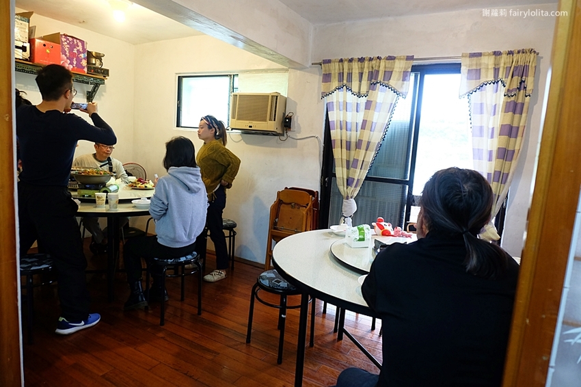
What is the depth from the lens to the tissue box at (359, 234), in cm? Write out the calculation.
Edge pixels: (345, 235), (371, 235)
True size parallel to the image plane ≈ 14.6 cm
Size in pixels = 371 - 345 = 26 px
Focal length ≈ 370 px
Distance from the camera = focal length · true size / size in pixels = 370 · 14.6 / 26 = 207.8 cm
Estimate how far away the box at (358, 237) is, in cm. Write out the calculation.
Edge pixels: (345, 235), (371, 235)
True size parallel to the image plane ≈ 14.7 cm
Size in pixels = 371 - 345 = 26 px
Distance from the camera = focal length · true size / size in pixels = 370 · 14.7 / 26 = 209.2 cm
